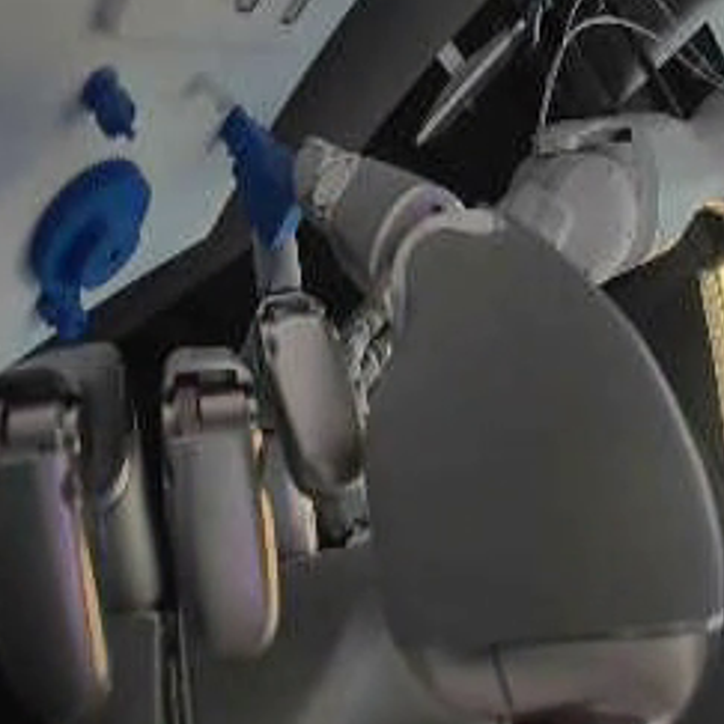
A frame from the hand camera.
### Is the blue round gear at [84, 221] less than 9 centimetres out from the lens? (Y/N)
N.

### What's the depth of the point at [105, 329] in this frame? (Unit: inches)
Somewhere near 11.1 inches.

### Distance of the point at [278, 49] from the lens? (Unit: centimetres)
The depth is 18.3 centimetres.

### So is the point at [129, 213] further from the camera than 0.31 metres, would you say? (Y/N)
N.

